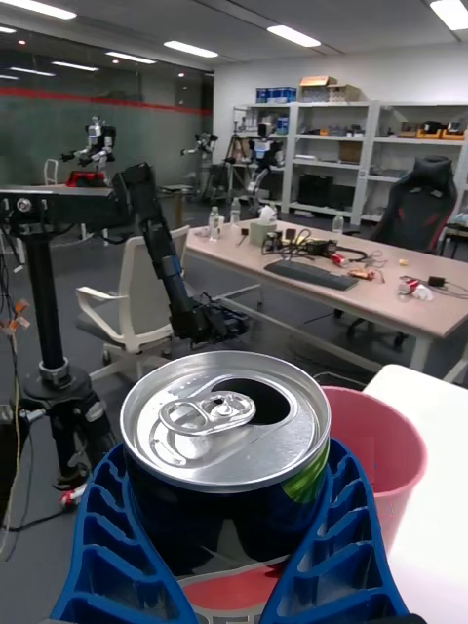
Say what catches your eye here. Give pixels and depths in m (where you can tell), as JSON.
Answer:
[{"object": "pink bin", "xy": [391, 467], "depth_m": 0.444}, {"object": "can", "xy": [225, 439]}]

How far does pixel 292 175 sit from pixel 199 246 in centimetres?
571.9

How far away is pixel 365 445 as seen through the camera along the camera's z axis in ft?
1.565

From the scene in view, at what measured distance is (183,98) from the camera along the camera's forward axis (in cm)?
742.1

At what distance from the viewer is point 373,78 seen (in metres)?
6.204

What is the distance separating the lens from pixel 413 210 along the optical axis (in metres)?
2.836

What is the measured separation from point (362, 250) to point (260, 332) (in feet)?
3.347

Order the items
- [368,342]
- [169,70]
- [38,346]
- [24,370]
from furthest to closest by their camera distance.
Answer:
[169,70]
[368,342]
[38,346]
[24,370]

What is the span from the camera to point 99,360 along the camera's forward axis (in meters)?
2.441

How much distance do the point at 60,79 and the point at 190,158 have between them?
2663 mm

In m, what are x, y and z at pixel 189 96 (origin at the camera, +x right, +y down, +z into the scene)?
(-0.842, -4.291, 7.484)

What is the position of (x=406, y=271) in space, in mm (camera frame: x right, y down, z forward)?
(899, -219, 1973)

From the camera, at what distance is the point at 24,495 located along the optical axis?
1537 millimetres

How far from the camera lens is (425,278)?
188.3 cm

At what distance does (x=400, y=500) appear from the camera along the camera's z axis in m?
0.345

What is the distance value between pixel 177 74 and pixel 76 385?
26.668 ft

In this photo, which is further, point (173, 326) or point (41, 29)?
point (41, 29)

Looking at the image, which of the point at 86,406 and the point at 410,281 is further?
the point at 410,281
